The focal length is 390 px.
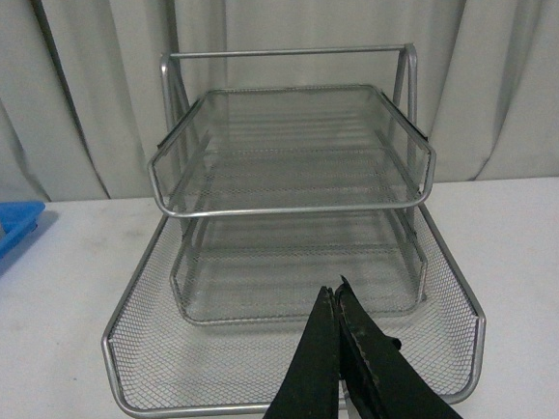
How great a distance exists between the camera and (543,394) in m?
0.346

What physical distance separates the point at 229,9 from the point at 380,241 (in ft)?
1.290

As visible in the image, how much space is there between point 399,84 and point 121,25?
0.387 meters

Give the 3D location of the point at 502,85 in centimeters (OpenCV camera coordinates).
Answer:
(35.3, -19.6, 59.5)

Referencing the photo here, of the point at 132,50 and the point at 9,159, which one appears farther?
the point at 9,159

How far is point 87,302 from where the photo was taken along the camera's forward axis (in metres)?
0.477

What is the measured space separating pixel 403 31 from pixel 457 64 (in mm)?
101

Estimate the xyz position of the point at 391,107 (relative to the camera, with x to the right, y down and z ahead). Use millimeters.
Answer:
(152, -138, 517)

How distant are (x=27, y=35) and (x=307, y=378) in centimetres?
63.6

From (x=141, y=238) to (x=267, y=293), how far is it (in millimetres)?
236

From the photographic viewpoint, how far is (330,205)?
13.01 inches

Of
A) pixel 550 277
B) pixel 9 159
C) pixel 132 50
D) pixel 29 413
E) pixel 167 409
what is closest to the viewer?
pixel 167 409

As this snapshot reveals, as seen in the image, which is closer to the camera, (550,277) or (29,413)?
(29,413)

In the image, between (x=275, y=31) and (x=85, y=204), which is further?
(x=85, y=204)

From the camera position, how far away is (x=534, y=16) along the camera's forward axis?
534 mm

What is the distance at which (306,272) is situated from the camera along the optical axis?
504mm

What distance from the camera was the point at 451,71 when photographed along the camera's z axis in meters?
0.579

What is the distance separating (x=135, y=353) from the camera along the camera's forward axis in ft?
0.882

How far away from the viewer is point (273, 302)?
0.460 meters

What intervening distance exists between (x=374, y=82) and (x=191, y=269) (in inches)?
15.39

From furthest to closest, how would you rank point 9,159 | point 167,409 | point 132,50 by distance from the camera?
point 9,159 → point 132,50 → point 167,409

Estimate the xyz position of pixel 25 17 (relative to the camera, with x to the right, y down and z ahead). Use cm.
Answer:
(-34.0, -25.7, 51.5)

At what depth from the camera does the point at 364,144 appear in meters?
0.648
